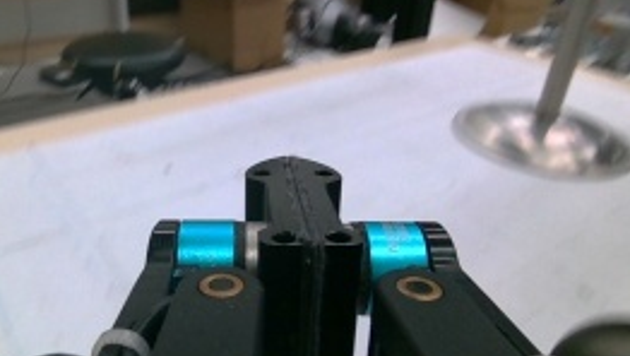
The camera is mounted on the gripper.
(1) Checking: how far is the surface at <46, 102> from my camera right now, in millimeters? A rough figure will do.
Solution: The camera sees the surface at <46, 102> at a depth of 2025 millimetres.
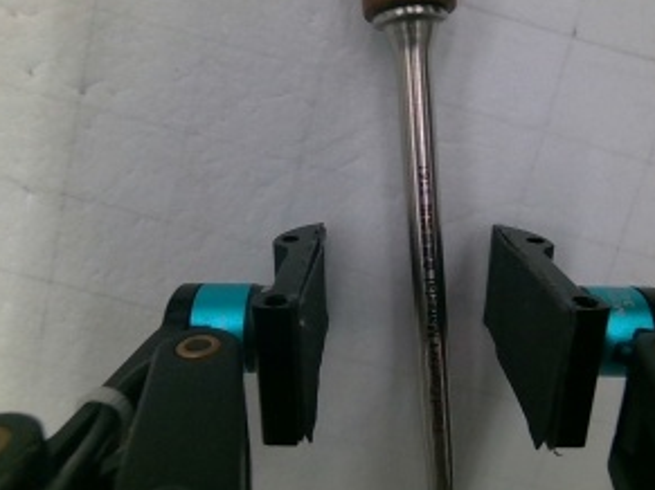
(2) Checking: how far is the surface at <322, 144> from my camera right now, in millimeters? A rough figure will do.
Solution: The camera sees the surface at <322, 144> at a depth of 103 millimetres.
